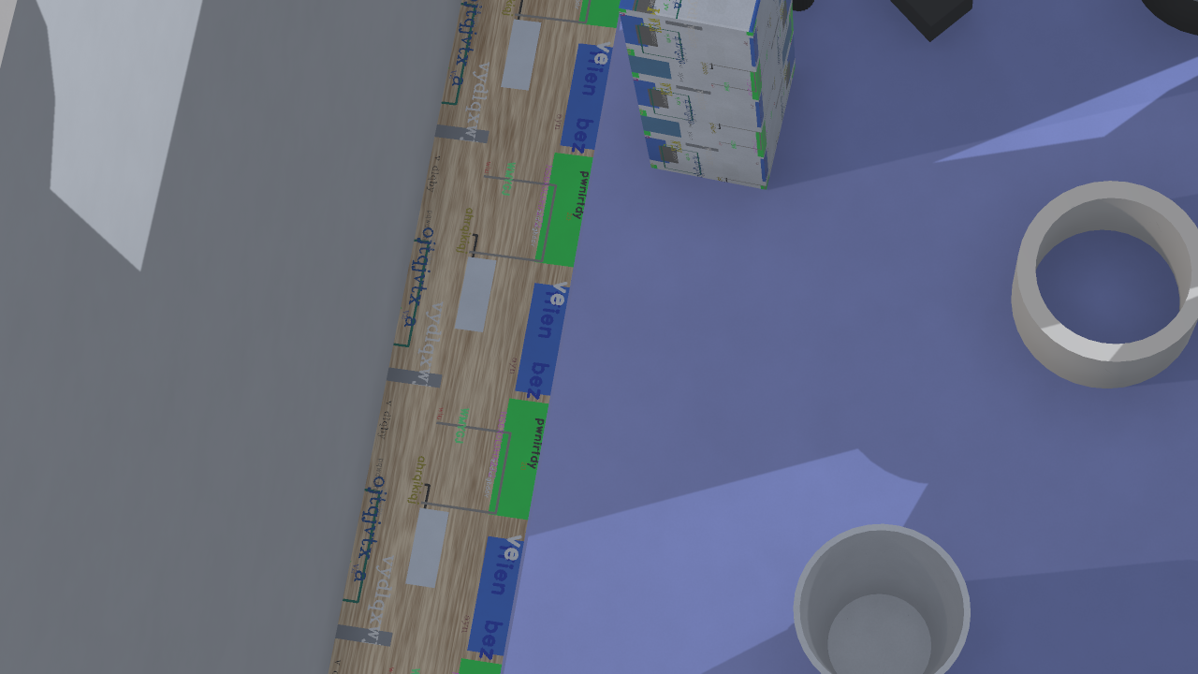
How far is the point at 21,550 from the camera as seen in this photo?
138.8 cm

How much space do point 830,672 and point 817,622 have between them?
4.6 centimetres

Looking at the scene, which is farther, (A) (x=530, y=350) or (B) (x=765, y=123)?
(A) (x=530, y=350)

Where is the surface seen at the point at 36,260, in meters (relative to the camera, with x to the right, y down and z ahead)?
(-0.295, -0.040, 1.351)

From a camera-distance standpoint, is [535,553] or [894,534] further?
[535,553]

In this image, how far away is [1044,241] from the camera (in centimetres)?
129.3

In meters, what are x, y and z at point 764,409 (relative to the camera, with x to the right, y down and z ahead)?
(0.084, 0.037, 1.318)

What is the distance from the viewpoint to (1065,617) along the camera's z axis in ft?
4.18

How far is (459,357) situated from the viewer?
2.23m

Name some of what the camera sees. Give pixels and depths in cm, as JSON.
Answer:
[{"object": "cup", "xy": [882, 604], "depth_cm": 127.9}]

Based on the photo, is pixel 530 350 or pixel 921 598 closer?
pixel 921 598

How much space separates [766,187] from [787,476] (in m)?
0.15

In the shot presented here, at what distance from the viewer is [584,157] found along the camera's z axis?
2.27 m

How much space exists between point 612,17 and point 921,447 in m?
1.07

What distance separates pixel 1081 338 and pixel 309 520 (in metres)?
0.90

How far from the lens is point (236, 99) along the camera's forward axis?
167.2cm

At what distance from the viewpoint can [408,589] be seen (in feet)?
7.13

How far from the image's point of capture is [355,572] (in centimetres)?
218.3
